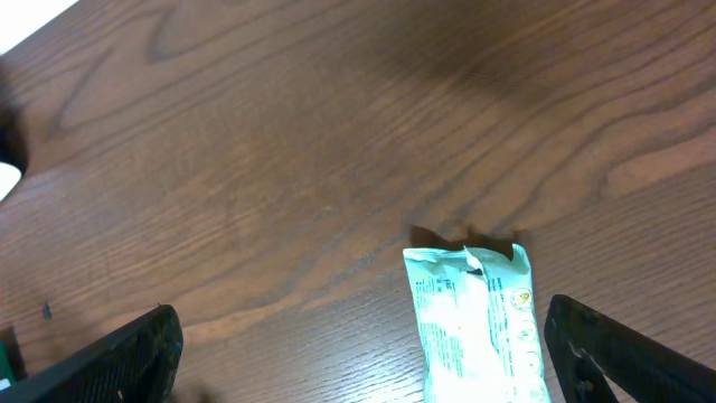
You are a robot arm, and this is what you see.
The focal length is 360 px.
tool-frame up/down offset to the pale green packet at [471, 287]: 2.6 inches down
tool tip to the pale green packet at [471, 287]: 5.6 inches
